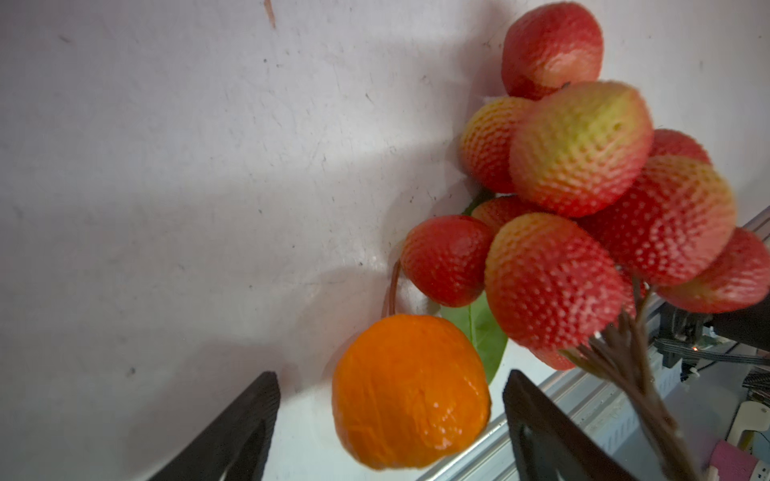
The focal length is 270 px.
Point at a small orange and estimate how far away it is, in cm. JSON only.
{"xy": [410, 391], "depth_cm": 7.9}
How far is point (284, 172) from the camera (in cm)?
9.6
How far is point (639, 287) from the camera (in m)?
0.10
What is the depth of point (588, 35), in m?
0.10
